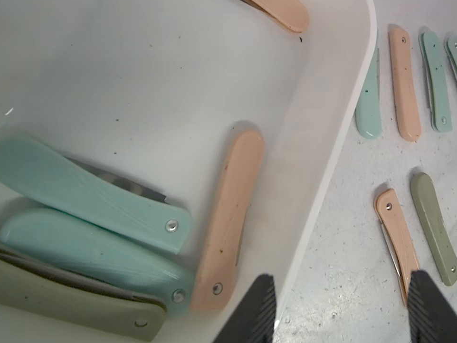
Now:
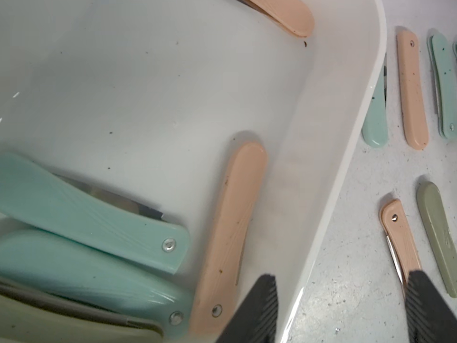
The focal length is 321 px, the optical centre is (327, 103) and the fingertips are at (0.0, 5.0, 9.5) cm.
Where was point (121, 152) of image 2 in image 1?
[126, 139]
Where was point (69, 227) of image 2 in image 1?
[79, 206]
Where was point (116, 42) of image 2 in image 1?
[121, 36]
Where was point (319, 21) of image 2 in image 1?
[313, 17]
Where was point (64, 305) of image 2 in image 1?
[74, 279]
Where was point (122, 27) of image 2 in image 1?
[128, 23]
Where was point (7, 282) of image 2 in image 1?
[21, 256]
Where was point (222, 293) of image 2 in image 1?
[222, 272]
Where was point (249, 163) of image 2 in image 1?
[248, 150]
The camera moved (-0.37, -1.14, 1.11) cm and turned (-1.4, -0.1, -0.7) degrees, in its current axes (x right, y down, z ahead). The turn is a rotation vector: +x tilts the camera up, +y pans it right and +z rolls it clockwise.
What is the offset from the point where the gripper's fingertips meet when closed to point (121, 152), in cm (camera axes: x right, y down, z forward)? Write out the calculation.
Same point in image 1: (126, 139)
Lens distortion: small
With the camera's turn undone = (126, 139) rotated by (1.4, 0.1, 0.7) degrees = (127, 129)
Shift in y = 129 - 152 = -23 px
Pixels from centre = 129 - 103 = 26 px
Depth = (focal length * move down - pixels from centre * move ahead) / shift = (321 * (-1.14) - 26 * 1.11) / (-23) = (-365.94 - 28.86) / (-23) = -394.8 / (-23) = 17.2 cm
Right of the camera = (x - centre x) * depth / focal length = (121 - 327) * 17.2 / 321 = -11.0 cm
Down from the camera = (y - centre y) * depth / focal length = (152 - 103) * 17.2 / 321 = 2.6 cm
From the fingertips = (right, down, depth) - fingertips = (-11.0, 2.6, 17.2) - (0.0, 5.0, 9.5) = (-11.0, -2.4, 7.7) cm
If I closed now, would that point be between the fingertips? no
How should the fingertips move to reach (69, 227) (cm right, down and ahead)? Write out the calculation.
Same point in image 1: (79, 206)
Lens distortion: small
With the camera's turn undone = (79, 206) rotated by (1.4, 0.1, 0.7) degrees = (81, 194)
Shift in y = 194 - 227 = -33 px
Pixels from centre = 194 - 103 = 91 px
Depth = (focal length * move down - pixels from centre * move ahead) / shift = (321 * (-1.14) - 91 * 1.11) / (-33) = (-365.94 - 101.01) / (-33) = -466.95 / (-33) = 14.2 cm
Right of the camera: about -11.5 cm
Down from the camera: about 5.1 cm
From the fingertips = (right, down, depth) - fingertips = (-11.5, 5.1, 14.2) - (0.0, 5.0, 9.5) = (-11.5, 0.1, 4.7) cm
If I closed now, would that point be between the fingertips? no
